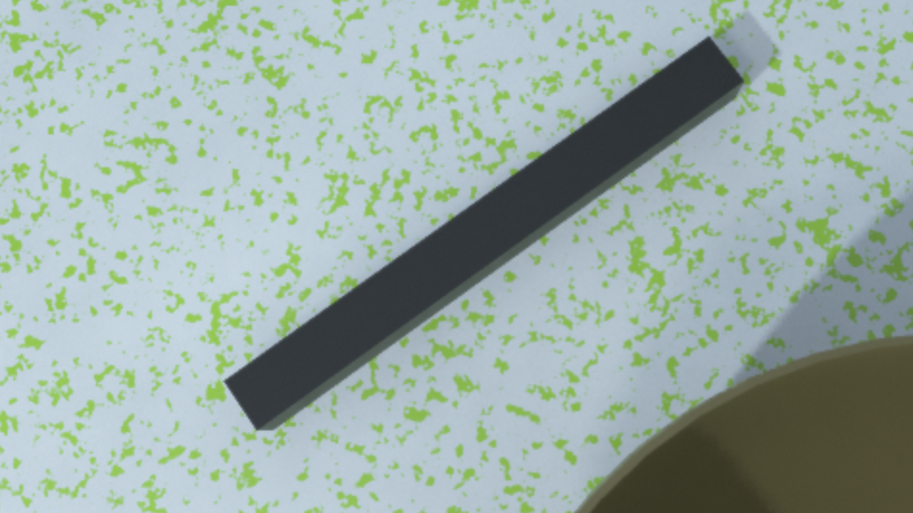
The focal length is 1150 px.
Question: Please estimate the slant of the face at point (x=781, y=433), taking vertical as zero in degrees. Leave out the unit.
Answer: 29

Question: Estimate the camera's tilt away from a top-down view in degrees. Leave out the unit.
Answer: 10

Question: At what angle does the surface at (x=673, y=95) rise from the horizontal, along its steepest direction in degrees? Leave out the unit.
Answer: 0

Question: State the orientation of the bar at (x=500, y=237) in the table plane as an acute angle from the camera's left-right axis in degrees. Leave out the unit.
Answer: 35

